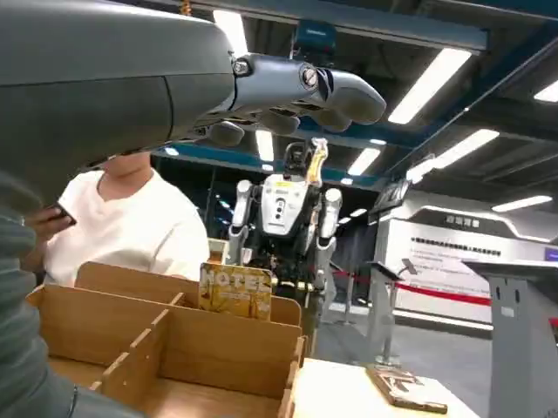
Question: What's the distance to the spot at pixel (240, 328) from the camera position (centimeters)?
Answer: About 26.6cm.

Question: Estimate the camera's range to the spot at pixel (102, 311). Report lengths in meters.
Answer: About 0.274m.

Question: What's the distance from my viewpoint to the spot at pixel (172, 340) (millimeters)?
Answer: About 273mm.

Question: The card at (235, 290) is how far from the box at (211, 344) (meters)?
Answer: About 0.042m.

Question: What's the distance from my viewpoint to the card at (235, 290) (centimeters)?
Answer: About 27.2cm.

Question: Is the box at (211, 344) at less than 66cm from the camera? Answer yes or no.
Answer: Yes.

